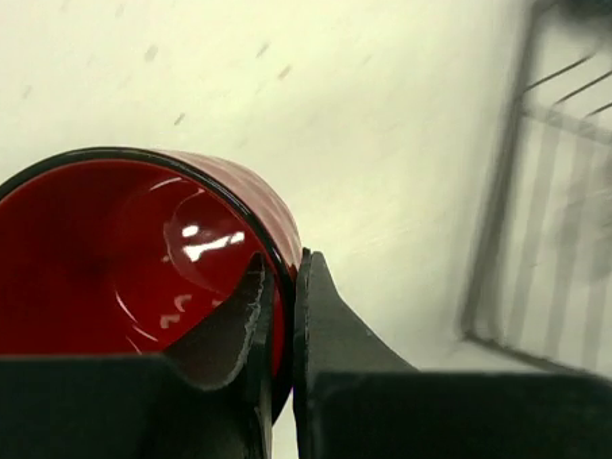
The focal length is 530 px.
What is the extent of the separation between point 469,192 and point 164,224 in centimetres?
31.1

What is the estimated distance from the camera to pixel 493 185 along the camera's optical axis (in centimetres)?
44.6

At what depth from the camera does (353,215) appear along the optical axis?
1.391 feet

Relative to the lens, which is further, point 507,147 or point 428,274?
point 507,147

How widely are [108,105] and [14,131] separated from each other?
73 millimetres

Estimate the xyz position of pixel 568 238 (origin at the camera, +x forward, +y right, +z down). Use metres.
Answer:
(0.443, 0.223, 0.007)

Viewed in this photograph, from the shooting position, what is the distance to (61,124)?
0.410 meters

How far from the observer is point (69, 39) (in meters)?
0.427

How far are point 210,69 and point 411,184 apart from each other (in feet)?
0.636

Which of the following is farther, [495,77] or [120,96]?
[495,77]

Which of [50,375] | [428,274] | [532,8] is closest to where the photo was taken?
[50,375]

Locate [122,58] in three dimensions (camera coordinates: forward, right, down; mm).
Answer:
(429, -151, -141)

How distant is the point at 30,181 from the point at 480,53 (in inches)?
17.15

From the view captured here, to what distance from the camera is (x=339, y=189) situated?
427 millimetres

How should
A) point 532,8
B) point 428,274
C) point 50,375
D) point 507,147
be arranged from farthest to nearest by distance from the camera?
point 532,8
point 507,147
point 428,274
point 50,375

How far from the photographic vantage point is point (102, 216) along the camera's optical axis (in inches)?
7.01

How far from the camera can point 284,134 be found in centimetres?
43.2

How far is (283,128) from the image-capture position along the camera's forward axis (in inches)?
17.05

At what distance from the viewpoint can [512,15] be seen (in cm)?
48.9

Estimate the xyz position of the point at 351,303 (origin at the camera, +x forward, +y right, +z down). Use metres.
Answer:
(0.408, 0.035, 0.056)

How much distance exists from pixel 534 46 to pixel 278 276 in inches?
17.97

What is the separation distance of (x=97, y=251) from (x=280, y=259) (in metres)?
0.083

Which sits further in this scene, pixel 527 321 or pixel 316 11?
pixel 316 11
